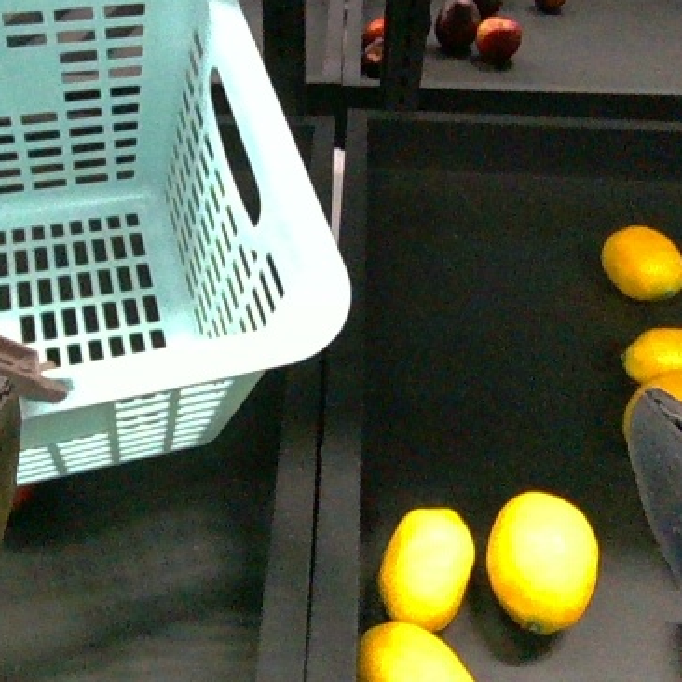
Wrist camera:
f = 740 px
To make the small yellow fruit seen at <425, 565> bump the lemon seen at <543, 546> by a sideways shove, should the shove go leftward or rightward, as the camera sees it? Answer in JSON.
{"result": "rightward"}
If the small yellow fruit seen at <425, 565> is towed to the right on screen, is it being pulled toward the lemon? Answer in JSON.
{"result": "yes"}
